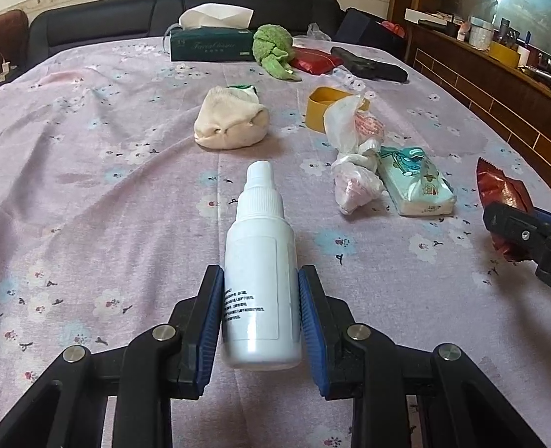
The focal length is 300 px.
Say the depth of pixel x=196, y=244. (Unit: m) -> 0.179
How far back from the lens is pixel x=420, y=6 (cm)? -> 100.4
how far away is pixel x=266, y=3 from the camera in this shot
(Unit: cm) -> 120.3
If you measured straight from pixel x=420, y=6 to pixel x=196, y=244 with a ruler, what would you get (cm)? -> 147.3
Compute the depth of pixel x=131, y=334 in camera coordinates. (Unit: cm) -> 13.1
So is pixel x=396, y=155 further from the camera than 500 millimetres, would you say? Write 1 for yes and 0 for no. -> 0
